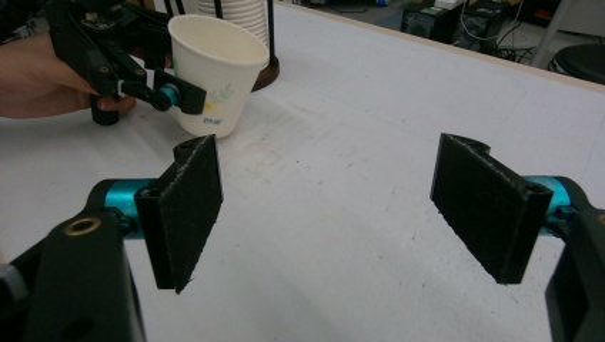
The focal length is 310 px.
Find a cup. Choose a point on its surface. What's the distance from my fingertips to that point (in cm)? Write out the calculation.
Where the fingertips would meet: at (326, 188), depth: about 11.2 cm
Cup: at (219, 69), depth: about 22.5 cm
Forward = object depth - fingertip depth = 22.5 - 11.2 = 11.3 cm
Right of the fingertips: about -6.9 cm
Down from the fingertips: about -8.1 cm
Total distance = sqrt(forward^2 + right^2 + down^2) = sqrt(11.3^2 + (-6.9)^2 + (-8.1)^2) = 15.5 cm
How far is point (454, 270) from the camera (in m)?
0.190
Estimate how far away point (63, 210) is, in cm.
23.2
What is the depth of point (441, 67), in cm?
39.2
